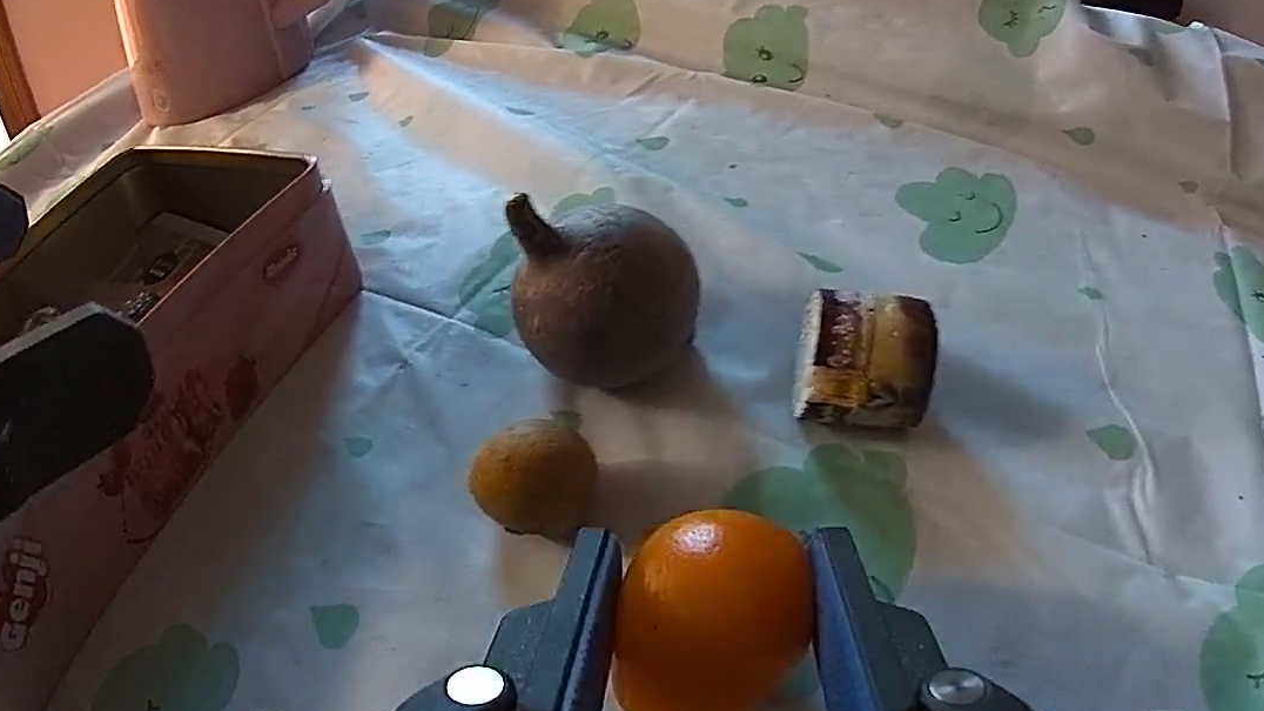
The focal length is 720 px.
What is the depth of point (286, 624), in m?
0.136
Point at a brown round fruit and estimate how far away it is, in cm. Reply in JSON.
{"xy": [604, 295], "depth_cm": 16.4}
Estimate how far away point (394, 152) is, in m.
0.297
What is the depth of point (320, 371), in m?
0.195
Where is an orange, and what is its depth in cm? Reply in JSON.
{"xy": [708, 615], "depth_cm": 10.3}
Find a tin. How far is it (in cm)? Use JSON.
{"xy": [230, 304], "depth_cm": 17.1}
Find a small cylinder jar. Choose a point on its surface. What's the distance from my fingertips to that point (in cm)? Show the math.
Where the fingertips would meet: at (712, 559), depth ≈ 12.9 cm
Small cylinder jar: at (865, 363), depth ≈ 15.9 cm
Ahead = object depth - fingertip depth = 15.9 - 12.9 = 3.0 cm
Right of the fingertips ≈ 3.4 cm
Down from the fingertips ≈ -3.6 cm
Straight-line distance = √(ahead² + right² + down²) = √(3.0² + 3.4² + (-3.6)²) = 5.8 cm
